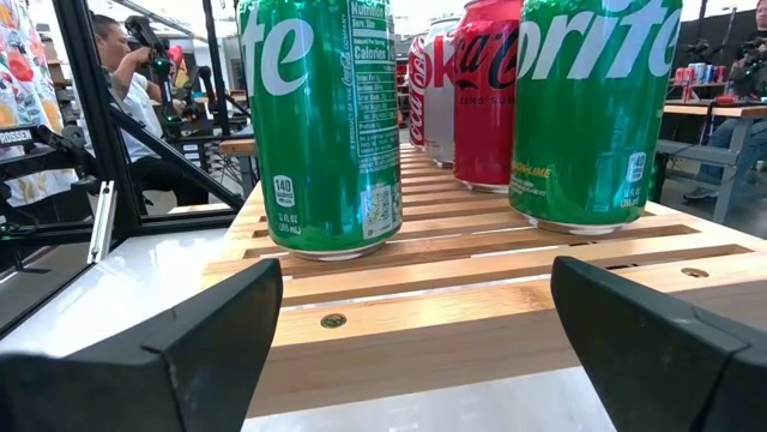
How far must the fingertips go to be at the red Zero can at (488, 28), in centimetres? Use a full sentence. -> The red Zero can at (488, 28) sits 19.3 cm from the gripper's fingertips.
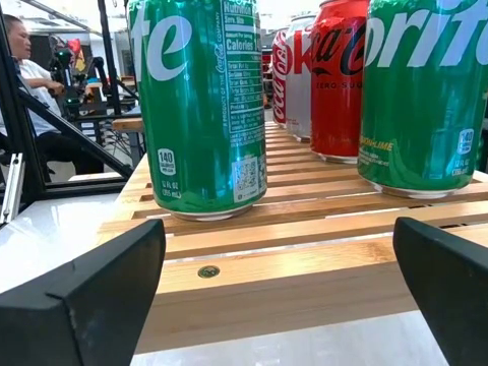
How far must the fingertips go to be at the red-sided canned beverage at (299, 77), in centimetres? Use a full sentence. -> The red-sided canned beverage at (299, 77) sits 26.7 cm from the gripper's fingertips.
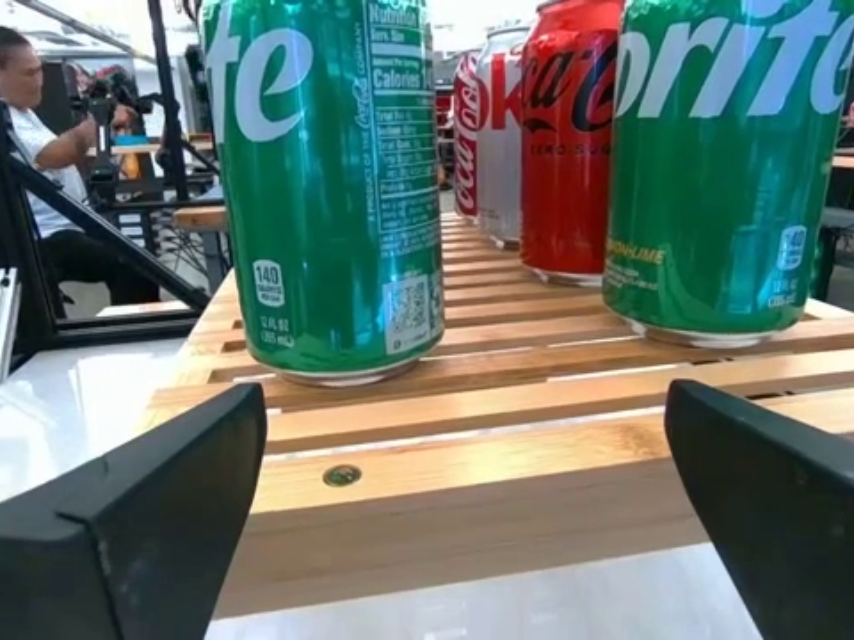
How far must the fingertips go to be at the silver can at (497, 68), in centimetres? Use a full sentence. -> The silver can at (497, 68) sits 27.2 cm from the gripper's fingertips.
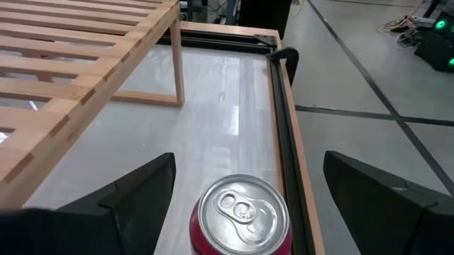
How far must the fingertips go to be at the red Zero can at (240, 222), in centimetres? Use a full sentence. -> The red Zero can at (240, 222) sits 5.0 cm from the gripper's fingertips.
